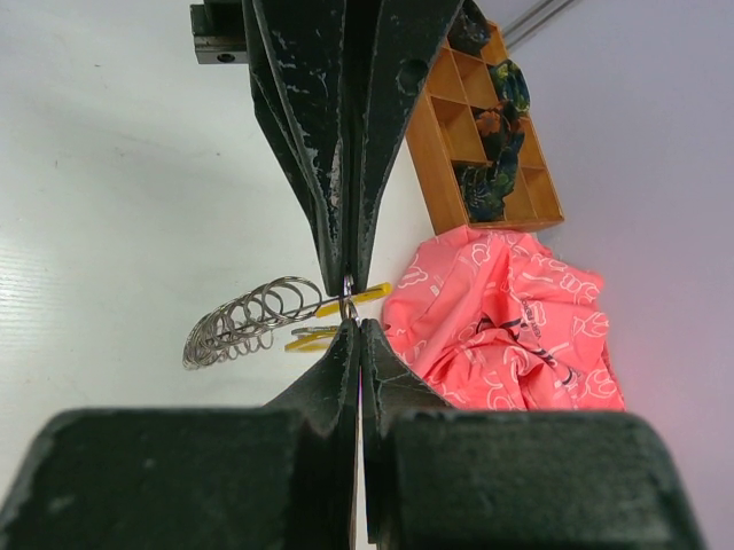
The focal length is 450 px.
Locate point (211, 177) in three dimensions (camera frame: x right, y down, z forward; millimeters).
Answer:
(-132, -85, 380)

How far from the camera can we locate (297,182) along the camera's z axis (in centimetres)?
16.5

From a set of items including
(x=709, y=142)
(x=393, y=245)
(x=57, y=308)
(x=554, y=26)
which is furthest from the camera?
(x=554, y=26)

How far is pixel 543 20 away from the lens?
75.9 centimetres

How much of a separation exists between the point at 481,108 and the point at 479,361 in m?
0.357

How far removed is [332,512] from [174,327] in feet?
0.991

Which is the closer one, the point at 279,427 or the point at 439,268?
the point at 279,427

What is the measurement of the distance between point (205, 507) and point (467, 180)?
0.544 m

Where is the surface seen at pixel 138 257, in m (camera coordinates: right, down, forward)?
(-0.167, -0.014, 0.325)

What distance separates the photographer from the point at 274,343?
37.6cm

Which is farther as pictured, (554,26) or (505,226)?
(554,26)

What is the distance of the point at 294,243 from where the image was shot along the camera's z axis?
41.5 centimetres

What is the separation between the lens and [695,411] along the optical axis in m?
0.551

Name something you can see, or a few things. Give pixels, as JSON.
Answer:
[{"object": "coil", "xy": [247, 321]}]

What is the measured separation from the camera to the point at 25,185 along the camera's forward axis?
293 millimetres

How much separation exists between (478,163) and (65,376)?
0.485 m

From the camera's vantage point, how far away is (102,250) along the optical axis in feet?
1.020

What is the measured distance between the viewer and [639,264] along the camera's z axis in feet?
2.024
